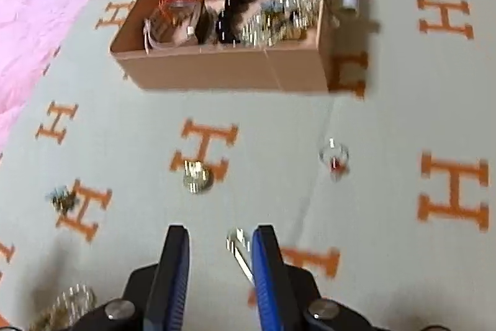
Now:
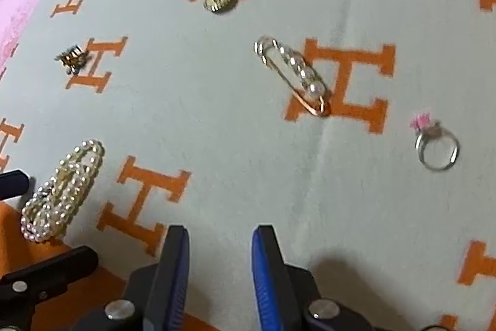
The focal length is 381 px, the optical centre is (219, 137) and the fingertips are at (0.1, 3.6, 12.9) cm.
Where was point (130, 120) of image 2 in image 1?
[117, 274]
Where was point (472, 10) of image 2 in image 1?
[411, 220]
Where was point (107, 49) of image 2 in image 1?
[93, 197]
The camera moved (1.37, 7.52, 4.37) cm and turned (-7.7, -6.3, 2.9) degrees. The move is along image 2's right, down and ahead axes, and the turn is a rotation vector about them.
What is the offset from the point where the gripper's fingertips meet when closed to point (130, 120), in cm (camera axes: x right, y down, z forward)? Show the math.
Same point in image 1: (117, 274)
Lens distortion: too large to triangulate
Depth by eye ≈ 21.6 cm
Right of the camera = (x - centre x) * depth / focal length = (130 - 219) * 21.6 / 381 = -5.0 cm
Down from the camera = (y - centre y) * depth / focal length = (120 - 137) * 21.6 / 381 = -1.0 cm
From the fingertips = (right, down, depth) - fingertips = (-5.0, -1.0, 21.6) - (0.1, 3.6, 12.9) = (-5.1, -4.6, 8.7) cm
Is that point where the fingertips would close? no
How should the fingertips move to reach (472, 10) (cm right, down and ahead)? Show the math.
Same point in image 1: (411, 220)
Lens distortion: too large to triangulate
Depth by eye ≈ 14.2 cm
Right of the camera ≈ 11.9 cm
Down from the camera ≈ -6.0 cm
From the fingertips = (right, down, depth) - fingertips = (11.9, -6.0, 14.2) - (0.1, 3.6, 12.9) = (11.8, -9.6, 1.3) cm
Is that point where the fingertips would close? no
